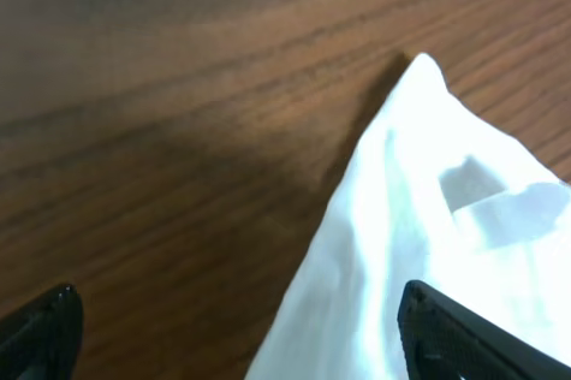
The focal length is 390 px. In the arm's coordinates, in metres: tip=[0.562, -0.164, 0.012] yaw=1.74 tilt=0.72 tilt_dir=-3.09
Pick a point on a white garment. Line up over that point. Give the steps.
White garment: at (451, 215)
Going straight down, the gripper lands at: (224, 297)
Offset right in the picture ≈ 0.071 m
Offset up in the picture ≈ 0.024 m
Picture right, in the arm's axes = (cos(yaw), sin(yaw)) = (cos(1.74), sin(1.74)) = (-0.168, 0.986)
Picture up, in the arm's axes = (-sin(yaw), cos(yaw)) = (-0.986, -0.168)
Move = offset right * picture right + offset up * picture up = 0.071 * (-0.168, 0.986) + 0.024 * (-0.986, -0.168) = (-0.036, 0.066) m
Goal = tip + move = (0.562, -0.164) + (-0.036, 0.066) = (0.526, -0.098) m
Length of the move = sqrt((-0.036)^2 + 0.066^2) = 0.075 m
Lined up already (within 0.02 m)? 0.075 >= 0.02, so no
